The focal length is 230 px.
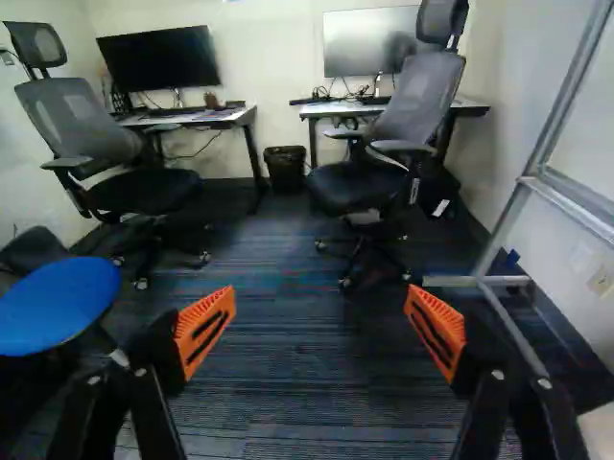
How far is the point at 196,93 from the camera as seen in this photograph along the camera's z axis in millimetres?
1899

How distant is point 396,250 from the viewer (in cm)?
147.9

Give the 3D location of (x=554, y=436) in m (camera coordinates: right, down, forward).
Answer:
(0.085, 0.070, 0.076)

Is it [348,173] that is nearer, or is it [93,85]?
[348,173]

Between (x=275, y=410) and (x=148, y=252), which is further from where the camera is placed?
(x=148, y=252)

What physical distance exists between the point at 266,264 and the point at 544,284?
1.462 meters

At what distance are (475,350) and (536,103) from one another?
5.242 ft

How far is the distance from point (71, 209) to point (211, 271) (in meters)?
1.176

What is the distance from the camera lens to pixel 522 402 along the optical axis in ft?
0.316

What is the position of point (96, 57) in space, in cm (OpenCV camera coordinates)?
(-169.2, -141.2, 168.1)

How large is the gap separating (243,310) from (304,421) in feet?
1.885

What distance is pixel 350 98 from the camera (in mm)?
1851

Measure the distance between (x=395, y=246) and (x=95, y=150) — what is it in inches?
69.90

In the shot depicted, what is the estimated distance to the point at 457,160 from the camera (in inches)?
71.91

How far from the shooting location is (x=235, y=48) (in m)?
1.687

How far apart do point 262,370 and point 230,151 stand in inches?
79.04

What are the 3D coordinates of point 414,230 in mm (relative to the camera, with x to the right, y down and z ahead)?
(717, -67, 1650)

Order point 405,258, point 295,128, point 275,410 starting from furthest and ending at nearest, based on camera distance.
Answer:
point 295,128 > point 405,258 > point 275,410

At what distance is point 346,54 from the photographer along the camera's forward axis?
63.13 inches

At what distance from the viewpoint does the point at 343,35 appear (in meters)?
1.534

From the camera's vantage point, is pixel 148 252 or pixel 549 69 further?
pixel 148 252

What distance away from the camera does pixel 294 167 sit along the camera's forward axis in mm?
2065

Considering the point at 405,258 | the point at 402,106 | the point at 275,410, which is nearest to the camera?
the point at 275,410
